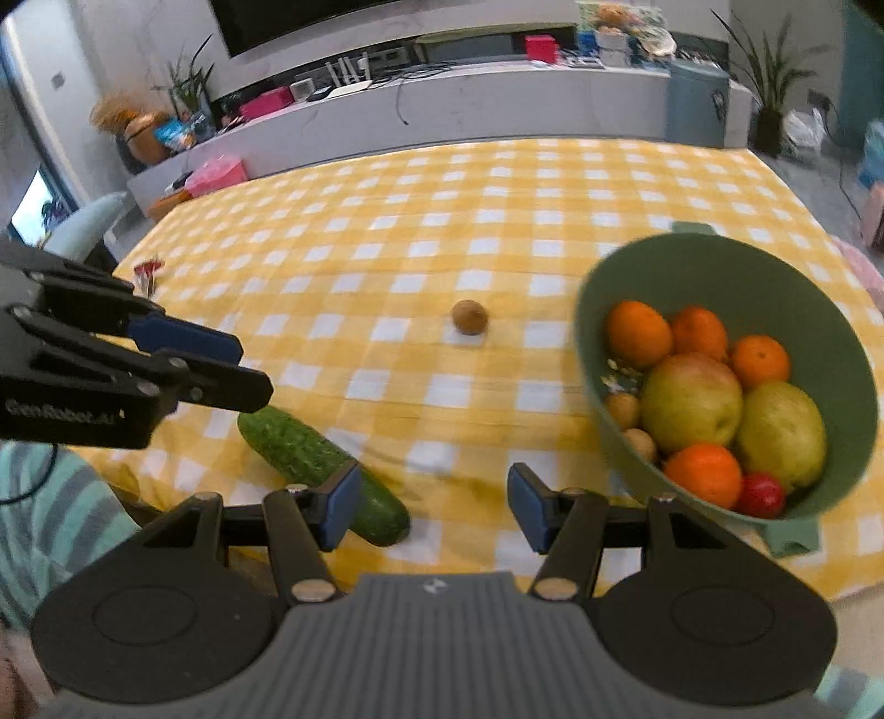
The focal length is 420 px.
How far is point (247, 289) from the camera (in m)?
0.432
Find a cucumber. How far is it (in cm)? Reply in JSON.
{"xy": [293, 448], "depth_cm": 24.4}
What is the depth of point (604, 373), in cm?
25.8
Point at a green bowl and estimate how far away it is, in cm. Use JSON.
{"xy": [759, 295], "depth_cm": 22.1}
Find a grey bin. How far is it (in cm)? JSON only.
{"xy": [698, 95], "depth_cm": 101.8}
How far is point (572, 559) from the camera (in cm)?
6.7
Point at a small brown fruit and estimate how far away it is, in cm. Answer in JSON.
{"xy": [471, 318], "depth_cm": 30.8}
